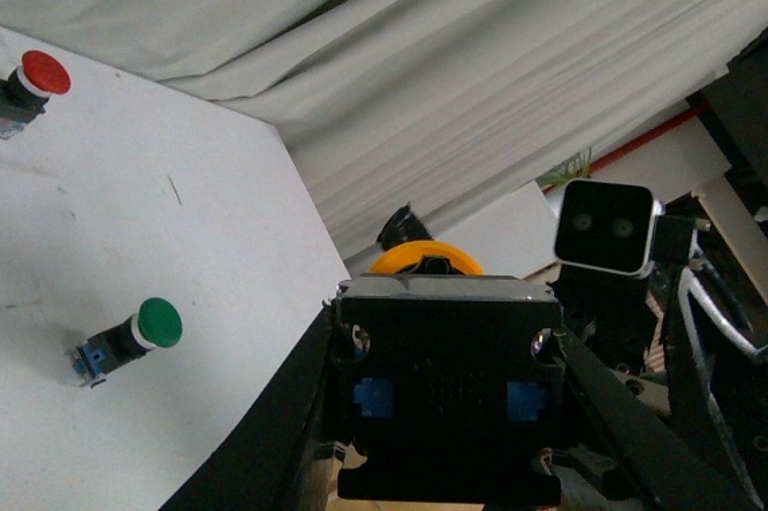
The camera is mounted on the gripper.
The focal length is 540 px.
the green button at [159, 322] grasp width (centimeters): 4
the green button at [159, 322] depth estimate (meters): 0.38
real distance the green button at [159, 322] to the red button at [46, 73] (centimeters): 21
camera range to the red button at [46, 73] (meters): 0.40
